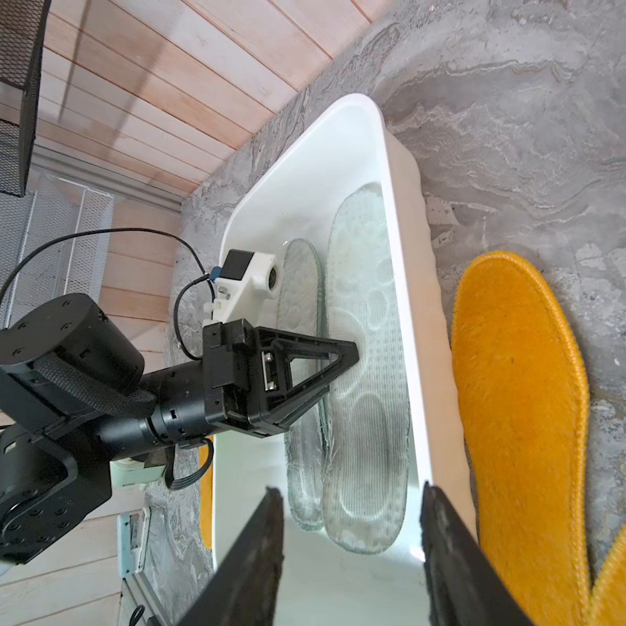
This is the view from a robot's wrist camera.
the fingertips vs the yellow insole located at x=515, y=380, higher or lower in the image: lower
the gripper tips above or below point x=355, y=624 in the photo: above
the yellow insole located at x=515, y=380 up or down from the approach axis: down
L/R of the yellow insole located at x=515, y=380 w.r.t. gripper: right
